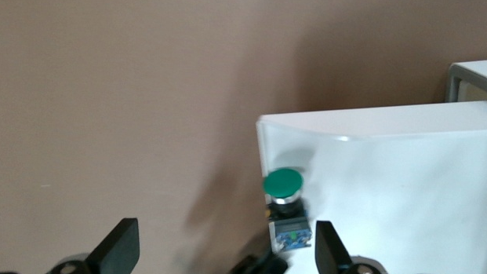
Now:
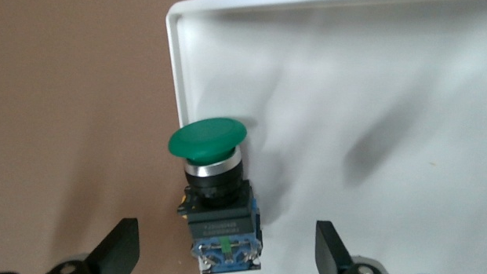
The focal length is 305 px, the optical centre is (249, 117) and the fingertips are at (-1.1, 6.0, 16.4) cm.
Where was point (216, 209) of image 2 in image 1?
[288, 218]
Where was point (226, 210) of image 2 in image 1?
[293, 218]
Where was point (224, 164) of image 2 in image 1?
[291, 197]
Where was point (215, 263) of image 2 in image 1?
[287, 244]
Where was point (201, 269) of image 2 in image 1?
[279, 248]
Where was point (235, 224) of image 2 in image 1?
[299, 225]
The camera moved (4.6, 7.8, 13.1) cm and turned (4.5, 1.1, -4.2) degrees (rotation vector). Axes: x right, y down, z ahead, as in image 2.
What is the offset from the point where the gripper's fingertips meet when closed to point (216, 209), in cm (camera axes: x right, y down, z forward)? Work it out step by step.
Match in image 1: (288, 218)
Lens distortion: small
Without the rotation = (288, 218) rotated by (-4.5, -1.1, 4.2) degrees = (275, 248)
Shift in x = 275 - 216 = 59 px
Pixels from centre = 275 - 249 = 26 px
Depth = (focal length × move right - pixels from centre × move ahead) / shift = (305 × 4.6 - 26 × 13.1) / 59 = (1403 - 340.6) / 59 = 1062.4 / 59 = 18.0 cm
Right of the camera = (x - centre x) × depth / focal length = (216 - 249) × 18.0 / 305 = -1.9 cm
Down from the camera = (y - centre y) × depth / focal length = (209 - 117) × 18.0 / 305 = 5.4 cm
From the fingertips = (right, down, depth) - fingertips = (-1.9, 5.4, 18.0) - (-1.1, 6.0, 16.4) = (-0.8, -0.6, 1.6) cm
Would the fingertips close on that exact spot? no
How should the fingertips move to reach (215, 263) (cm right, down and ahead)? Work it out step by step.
Match in image 1: (287, 244)
Lens distortion: small
Without the rotation = (287, 244) rotated by (-4.5, -1.1, 4.2) degrees = (272, 275)
Shift in x = 272 - 215 = 57 px
Pixels from centre = 272 - 249 = 23 px
Depth = (focal length × move right - pixels from centre × move ahead) / shift = (305 × 4.6 - 23 × 13.1) / 57 = (1403 - 301.3) / 57 = 1101.7 / 57 = 19.3 cm
Right of the camera = (x - centre x) × depth / focal length = (215 - 249) × 19.3 / 305 = -2.2 cm
Down from the camera = (y - centre y) × depth / focal length = (263 - 117) × 19.3 / 305 = 9.2 cm
From the fingertips = (right, down, depth) - fingertips = (-2.2, 9.2, 19.3) - (-1.1, 6.0, 16.4) = (-1.1, 3.2, 2.9) cm
Would the fingertips close on that exact spot? no
